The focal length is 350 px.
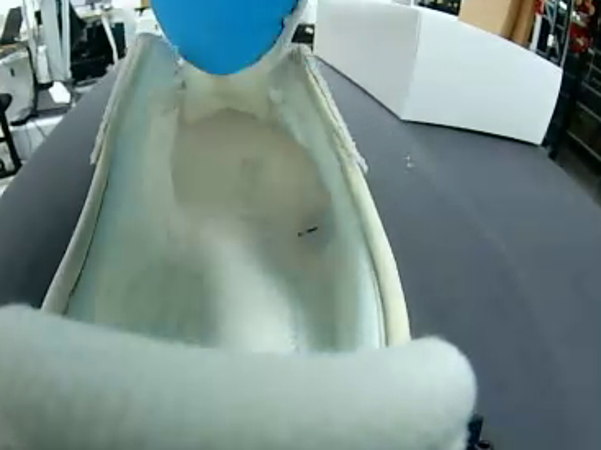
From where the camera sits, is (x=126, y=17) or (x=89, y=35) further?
(x=126, y=17)

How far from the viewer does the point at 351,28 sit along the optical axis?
486mm

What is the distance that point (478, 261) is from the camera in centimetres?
21.3

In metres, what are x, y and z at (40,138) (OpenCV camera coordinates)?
(-1.321, -0.507, 1.401)

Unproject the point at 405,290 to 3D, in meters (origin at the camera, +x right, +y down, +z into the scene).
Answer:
(0.059, 0.034, 0.183)

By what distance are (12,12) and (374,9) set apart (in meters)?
2.030

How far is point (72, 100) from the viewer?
146.8 centimetres

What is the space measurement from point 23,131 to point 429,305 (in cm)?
197.7

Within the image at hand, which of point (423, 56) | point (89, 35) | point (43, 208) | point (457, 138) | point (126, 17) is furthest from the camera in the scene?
point (126, 17)

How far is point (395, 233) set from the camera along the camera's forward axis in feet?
0.726

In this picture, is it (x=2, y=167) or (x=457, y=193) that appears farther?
(x=2, y=167)

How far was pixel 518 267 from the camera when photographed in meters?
0.217

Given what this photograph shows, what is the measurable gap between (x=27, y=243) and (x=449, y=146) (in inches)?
16.07

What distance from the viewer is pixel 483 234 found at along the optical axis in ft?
0.787

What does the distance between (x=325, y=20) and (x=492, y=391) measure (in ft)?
2.129

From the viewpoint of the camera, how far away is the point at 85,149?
264mm

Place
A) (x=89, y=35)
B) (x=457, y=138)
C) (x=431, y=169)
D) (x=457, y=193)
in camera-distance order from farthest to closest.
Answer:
1. (x=89, y=35)
2. (x=457, y=138)
3. (x=431, y=169)
4. (x=457, y=193)

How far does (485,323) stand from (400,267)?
0.201 feet

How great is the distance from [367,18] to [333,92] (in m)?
0.131

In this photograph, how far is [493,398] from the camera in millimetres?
135

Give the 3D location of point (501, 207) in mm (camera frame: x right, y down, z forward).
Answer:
(188, -21, 282)

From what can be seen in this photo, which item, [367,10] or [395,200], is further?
[367,10]

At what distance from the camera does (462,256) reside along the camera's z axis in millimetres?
214
